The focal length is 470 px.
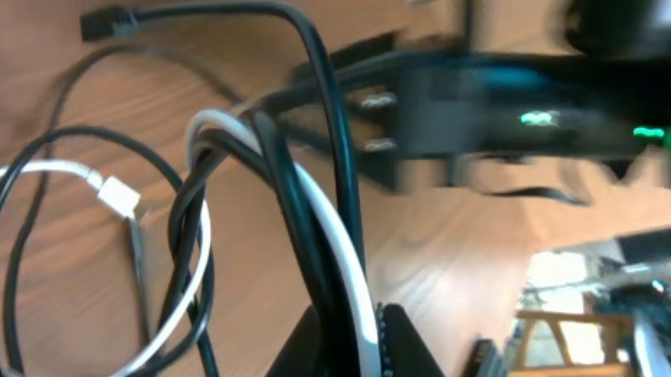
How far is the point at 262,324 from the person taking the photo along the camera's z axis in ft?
1.34

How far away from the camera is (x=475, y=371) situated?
0.62 metres

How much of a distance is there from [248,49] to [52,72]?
19.0cm

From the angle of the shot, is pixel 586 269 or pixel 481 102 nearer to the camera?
pixel 481 102

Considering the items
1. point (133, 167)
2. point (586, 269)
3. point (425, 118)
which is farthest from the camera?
point (586, 269)

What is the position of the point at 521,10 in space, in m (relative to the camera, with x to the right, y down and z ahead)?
(0.317, -0.301, 0.763)

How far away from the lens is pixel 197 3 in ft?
1.44

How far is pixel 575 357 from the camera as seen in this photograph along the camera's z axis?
2099 mm

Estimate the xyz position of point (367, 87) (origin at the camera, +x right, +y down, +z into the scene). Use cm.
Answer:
(1.5, -4.5, 20.5)

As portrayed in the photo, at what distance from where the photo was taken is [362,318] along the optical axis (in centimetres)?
7.8

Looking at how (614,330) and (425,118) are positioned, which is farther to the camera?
(614,330)

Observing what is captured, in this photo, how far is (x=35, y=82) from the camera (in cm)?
32.0

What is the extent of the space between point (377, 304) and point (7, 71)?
0.40 m

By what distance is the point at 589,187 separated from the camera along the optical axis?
0.84m

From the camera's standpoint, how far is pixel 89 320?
313mm

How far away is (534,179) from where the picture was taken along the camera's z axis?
0.89 m

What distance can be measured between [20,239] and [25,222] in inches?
0.42

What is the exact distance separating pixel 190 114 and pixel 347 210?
0.35 m

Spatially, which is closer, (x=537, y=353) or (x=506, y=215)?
(x=506, y=215)

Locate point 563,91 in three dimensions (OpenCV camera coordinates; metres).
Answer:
(0.114, -0.049, 0.227)

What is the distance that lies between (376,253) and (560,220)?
21.05 inches

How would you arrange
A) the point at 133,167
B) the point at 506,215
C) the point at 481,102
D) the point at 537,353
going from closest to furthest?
the point at 481,102 → the point at 133,167 → the point at 506,215 → the point at 537,353

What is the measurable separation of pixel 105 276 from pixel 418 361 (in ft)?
1.01
